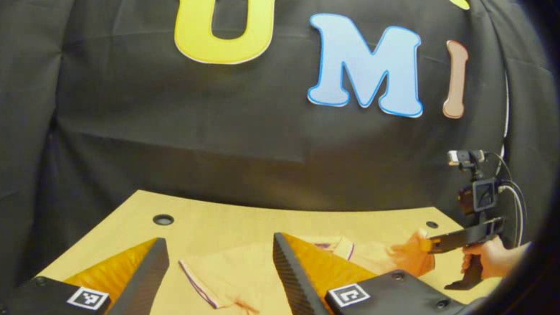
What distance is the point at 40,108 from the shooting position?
0.468 meters

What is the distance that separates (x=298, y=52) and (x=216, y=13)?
0.966 feet

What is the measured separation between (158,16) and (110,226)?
737 millimetres

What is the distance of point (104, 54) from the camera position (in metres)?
0.531

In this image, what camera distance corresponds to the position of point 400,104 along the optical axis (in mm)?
620

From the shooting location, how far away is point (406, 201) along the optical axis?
75.4 cm

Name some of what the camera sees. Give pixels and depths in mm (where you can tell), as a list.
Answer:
- shirt (241, 296): 343 mm
- raised sleeve (409, 253)

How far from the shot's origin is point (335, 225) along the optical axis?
2.130 ft

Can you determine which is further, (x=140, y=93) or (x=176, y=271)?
(x=140, y=93)

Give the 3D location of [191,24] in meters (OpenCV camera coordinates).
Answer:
(-0.245, -0.466, 0.552)

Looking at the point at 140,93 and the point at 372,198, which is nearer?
the point at 140,93

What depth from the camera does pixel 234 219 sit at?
611 mm

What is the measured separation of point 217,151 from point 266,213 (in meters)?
0.256

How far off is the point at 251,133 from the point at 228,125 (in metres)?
0.071

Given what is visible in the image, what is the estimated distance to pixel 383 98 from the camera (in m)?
0.620

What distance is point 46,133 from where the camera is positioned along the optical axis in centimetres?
52.3

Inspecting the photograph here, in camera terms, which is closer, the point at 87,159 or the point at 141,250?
the point at 141,250

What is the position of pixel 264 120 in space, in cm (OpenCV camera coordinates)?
(-4.3, -11.9, 64.1)
